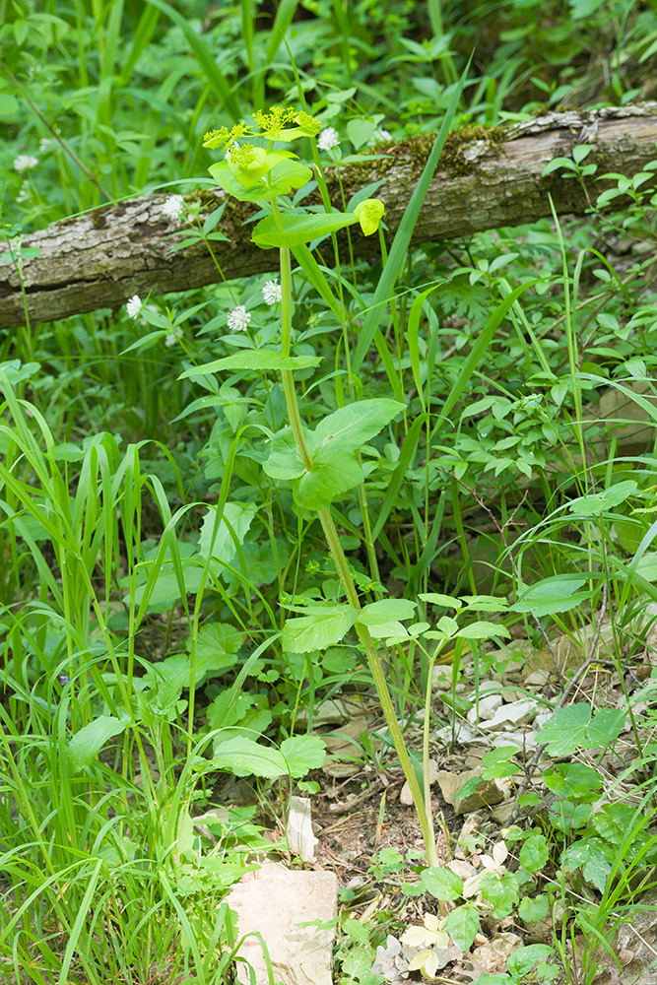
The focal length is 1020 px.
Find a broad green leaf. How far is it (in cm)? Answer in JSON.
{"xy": [329, 452], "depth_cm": 73.9}
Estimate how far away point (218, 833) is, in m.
0.86
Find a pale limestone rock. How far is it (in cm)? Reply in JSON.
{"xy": [300, 828], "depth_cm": 87.3}
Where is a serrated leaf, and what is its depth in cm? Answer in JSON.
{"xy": [254, 362], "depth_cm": 69.4}
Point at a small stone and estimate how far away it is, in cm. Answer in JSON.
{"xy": [473, 799], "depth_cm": 84.0}
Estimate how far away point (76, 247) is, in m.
1.17
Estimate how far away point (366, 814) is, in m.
0.89
